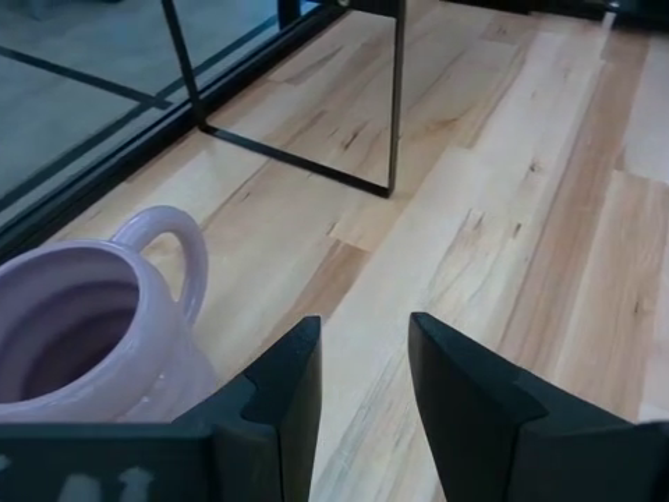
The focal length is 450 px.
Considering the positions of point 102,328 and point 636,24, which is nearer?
point 102,328

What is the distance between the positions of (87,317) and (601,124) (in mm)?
445

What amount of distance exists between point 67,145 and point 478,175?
74.66 inches

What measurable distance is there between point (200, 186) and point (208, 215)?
0.04 m

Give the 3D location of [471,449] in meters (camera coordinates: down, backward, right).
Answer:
(0.032, -0.072, 0.022)

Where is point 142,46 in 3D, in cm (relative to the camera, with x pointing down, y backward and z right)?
(-103.3, -225.4, -97.1)

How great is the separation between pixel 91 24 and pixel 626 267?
276.8 centimetres

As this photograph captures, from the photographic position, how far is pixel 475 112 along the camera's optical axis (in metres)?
0.44

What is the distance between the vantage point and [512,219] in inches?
13.51

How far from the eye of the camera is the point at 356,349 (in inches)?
10.78

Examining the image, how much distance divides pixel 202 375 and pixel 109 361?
0.238 feet

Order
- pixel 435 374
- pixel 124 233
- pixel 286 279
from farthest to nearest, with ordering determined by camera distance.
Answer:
pixel 286 279 → pixel 124 233 → pixel 435 374

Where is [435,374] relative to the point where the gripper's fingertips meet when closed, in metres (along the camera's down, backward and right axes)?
(0.003, 0.023, 0.013)

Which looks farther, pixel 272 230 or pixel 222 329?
pixel 272 230

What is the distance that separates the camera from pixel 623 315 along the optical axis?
28.5cm

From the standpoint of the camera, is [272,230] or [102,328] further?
[272,230]

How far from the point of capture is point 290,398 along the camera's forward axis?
0.214 feet

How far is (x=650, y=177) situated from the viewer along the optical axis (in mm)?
370

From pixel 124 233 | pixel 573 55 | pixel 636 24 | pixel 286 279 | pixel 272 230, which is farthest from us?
pixel 636 24

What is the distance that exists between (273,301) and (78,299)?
0.403ft

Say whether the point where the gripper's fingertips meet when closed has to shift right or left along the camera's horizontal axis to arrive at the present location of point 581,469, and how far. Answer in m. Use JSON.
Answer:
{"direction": "right", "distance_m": 0.018}

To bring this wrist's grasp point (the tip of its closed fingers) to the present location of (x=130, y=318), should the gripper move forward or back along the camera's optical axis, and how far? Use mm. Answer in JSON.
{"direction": "forward", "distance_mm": 107}

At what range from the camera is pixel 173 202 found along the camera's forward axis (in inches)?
14.39

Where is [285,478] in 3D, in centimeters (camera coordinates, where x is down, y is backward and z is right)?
(3.1, -6.1, -0.7)

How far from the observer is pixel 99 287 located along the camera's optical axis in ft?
0.66

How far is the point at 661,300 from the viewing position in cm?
29.2

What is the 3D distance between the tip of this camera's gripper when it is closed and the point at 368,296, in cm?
19.1
